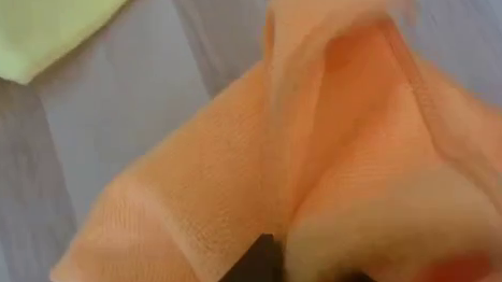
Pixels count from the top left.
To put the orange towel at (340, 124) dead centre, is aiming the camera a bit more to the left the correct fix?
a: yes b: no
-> b: no
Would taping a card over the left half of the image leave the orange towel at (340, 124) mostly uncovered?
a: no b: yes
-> b: yes
